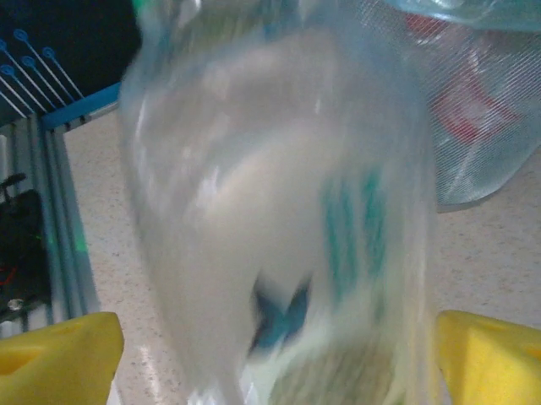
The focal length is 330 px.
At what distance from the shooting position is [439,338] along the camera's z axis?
0.299 ft

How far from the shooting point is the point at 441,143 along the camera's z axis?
11.51 inches

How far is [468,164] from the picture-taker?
307 mm

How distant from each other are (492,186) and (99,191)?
512 mm

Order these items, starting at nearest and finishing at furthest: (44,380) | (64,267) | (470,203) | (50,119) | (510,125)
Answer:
(44,380) < (510,125) < (470,203) < (64,267) < (50,119)

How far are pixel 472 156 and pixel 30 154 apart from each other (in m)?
0.657

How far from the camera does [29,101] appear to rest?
61.7 centimetres

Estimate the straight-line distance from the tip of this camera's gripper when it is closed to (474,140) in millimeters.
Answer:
269

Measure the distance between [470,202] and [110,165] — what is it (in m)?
0.502

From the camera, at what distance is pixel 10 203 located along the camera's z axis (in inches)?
19.03

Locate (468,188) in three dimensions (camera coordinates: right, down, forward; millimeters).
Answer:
(204, -18, 341)

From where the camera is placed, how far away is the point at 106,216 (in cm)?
46.1

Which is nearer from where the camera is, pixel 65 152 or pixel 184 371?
pixel 184 371

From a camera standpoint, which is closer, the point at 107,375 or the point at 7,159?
the point at 107,375

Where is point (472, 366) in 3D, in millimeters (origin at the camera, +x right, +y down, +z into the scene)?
(47, 38, 77)

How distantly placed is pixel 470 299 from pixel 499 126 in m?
0.169

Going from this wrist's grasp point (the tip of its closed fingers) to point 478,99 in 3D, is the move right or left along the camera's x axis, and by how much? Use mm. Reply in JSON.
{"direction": "right", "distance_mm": 152}

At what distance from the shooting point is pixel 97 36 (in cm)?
59.4

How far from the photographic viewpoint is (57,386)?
67 mm

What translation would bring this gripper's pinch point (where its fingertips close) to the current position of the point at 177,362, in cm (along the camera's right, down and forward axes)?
(-9.8, 12.6, 24.3)

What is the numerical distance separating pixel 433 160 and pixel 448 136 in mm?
35

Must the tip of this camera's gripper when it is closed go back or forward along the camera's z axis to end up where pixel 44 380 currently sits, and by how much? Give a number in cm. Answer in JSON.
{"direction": "back", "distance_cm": 3.0}

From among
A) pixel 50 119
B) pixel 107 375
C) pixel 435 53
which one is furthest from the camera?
pixel 50 119

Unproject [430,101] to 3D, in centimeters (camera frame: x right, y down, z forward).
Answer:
(12.7, -8.3, 26.2)

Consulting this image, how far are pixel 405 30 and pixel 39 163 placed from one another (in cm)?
58.1

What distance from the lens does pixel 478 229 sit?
365mm

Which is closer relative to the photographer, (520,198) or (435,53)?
(435,53)
